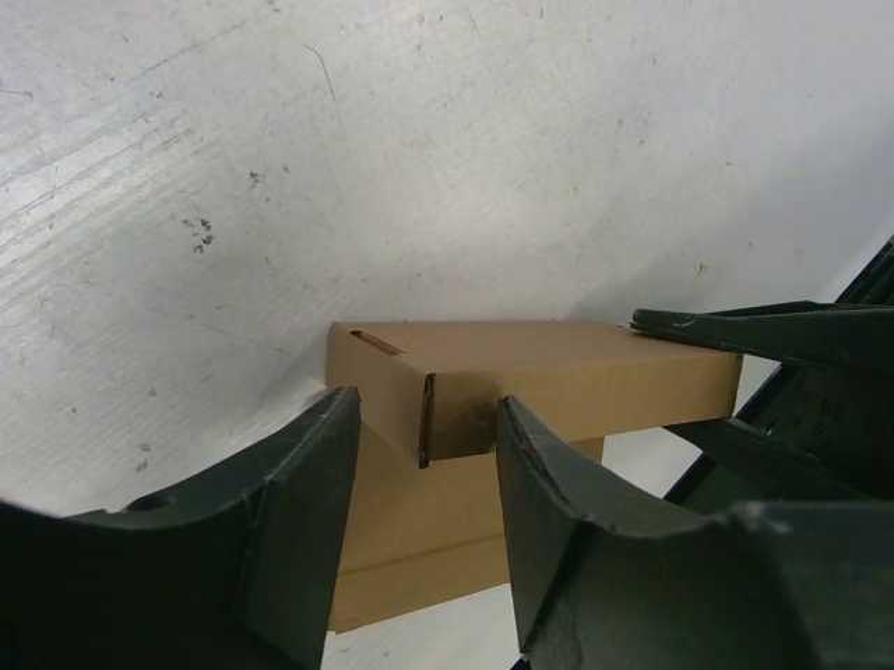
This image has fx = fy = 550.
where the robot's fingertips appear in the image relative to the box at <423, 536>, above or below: above
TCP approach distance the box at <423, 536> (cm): 0.6
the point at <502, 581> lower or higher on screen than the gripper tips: lower
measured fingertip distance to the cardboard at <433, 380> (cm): 1.0
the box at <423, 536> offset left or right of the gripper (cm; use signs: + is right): -0.4
